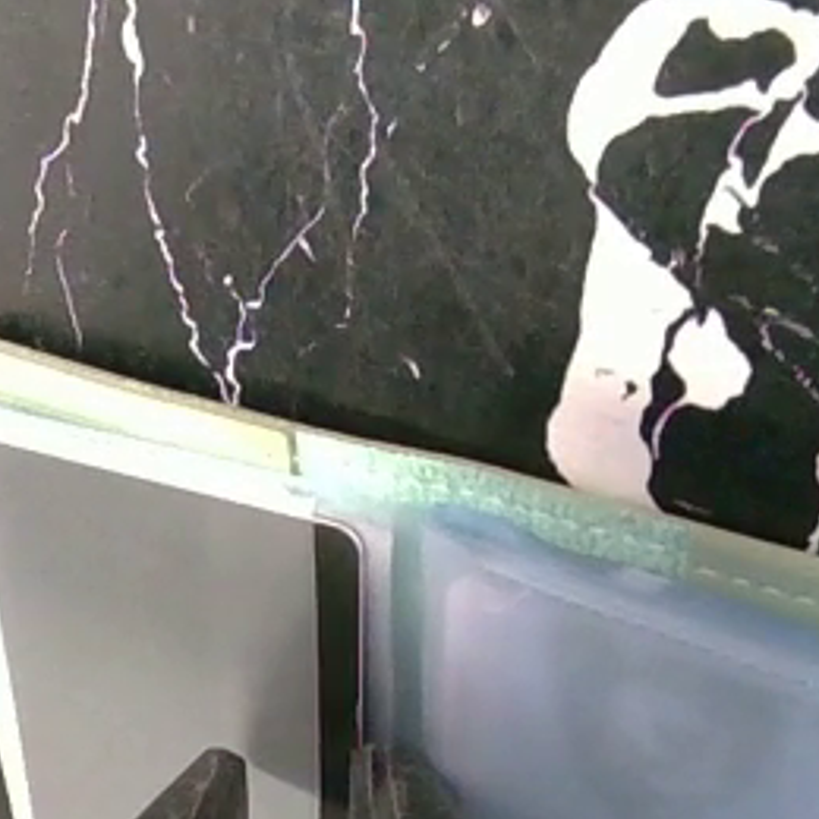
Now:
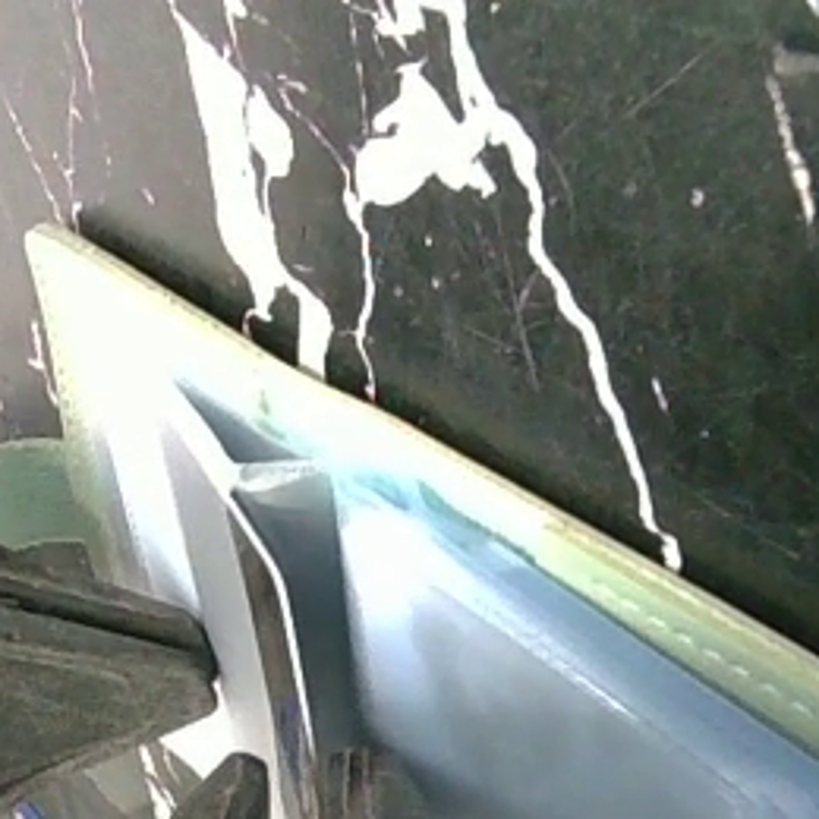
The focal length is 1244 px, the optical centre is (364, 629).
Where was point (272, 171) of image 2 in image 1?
[691, 399]
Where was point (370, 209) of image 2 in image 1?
out of view
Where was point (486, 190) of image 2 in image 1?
out of view
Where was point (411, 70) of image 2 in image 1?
out of view
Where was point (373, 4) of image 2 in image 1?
out of view
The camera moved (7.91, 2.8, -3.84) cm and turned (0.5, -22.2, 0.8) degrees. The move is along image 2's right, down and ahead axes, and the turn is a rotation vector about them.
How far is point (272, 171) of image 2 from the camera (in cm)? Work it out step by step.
Same point in image 1: (691, 399)
Lens distortion: small
Without the rotation = (691, 399) rotated by (-0.5, 22.2, -0.8) degrees = (1293, 354)
Disparity in x = 1293 - 272 = 1021 px
Pixels from centre = 1293 - 364 = 929 px
Depth = (focal length * move right - pixels from centre * move ahead) / disparity = (1244 * 7.91 - 929 * (-3.84)) / 1021 = (9840.04 - (-3567.36)) / 1021 = 13407.4 / 1021 = 13.1 cm
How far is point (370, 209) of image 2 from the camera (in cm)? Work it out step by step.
Same point in image 1: out of view, so can't triangulate
Estimated depth ~ 12.1 cm
